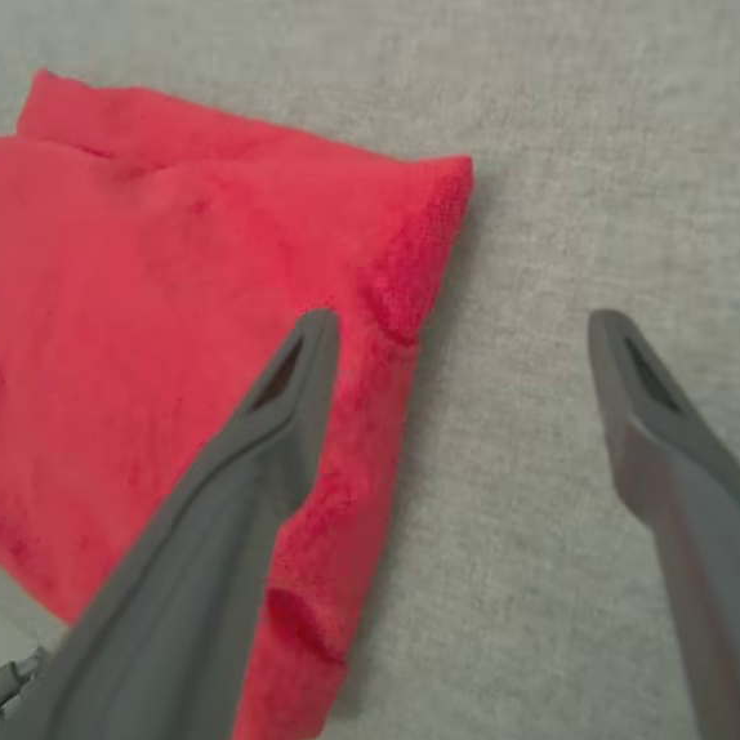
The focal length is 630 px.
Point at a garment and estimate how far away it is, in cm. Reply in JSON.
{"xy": [126, 322], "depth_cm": 17.0}
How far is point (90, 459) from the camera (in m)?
0.17
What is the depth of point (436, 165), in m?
0.16
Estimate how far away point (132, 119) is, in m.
0.22
